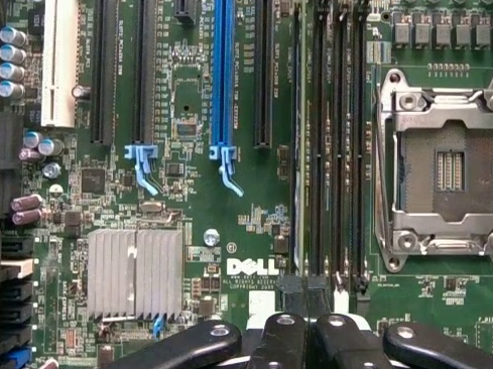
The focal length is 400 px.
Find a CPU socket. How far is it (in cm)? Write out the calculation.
Location: (449, 181)
Opposite edges: (450, 254), (451, 88)
Size in pixels = √((451 - 450)² + (254 - 88)²) = 166 px
Actual size ≈ 8.3 cm
Depth = focal length · actual size / size in pixels = 400 · 8.3 / 166 = 20.0 cm
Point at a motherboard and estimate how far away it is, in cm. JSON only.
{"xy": [267, 91], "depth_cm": 20.0}
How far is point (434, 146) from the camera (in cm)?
20.2
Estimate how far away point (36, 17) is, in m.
0.201
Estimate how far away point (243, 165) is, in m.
0.204
